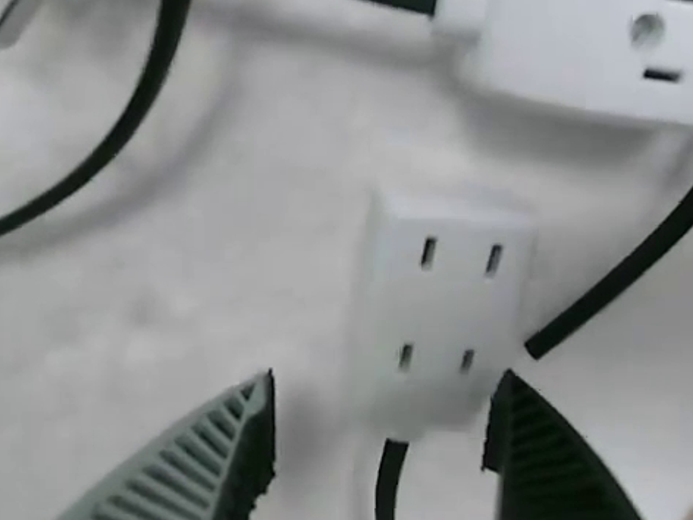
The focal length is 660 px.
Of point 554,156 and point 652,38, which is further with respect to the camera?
point 554,156

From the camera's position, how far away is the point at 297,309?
0.146 metres

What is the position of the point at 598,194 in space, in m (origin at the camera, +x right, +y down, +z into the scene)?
(0.051, -0.013, 0.136)

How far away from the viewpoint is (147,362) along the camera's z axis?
15.0 centimetres

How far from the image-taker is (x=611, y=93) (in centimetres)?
10.8

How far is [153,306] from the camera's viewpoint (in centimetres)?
14.4

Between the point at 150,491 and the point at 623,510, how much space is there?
6.0 centimetres

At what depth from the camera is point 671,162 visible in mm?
134

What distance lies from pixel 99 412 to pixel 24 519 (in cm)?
4.2

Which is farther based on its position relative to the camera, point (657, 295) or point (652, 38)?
point (657, 295)

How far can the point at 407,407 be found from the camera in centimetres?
15.8

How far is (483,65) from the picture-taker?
0.352 ft

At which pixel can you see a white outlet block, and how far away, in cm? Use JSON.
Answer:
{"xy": [444, 293], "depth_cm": 14.4}

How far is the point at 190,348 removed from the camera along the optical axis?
14.9 centimetres

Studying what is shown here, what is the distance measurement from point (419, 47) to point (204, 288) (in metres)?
0.066

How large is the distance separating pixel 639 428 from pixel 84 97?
0.480ft

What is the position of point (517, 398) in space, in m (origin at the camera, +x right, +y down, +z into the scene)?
(0.027, 0.022, 0.108)

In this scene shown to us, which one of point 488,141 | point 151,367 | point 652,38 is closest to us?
point 652,38
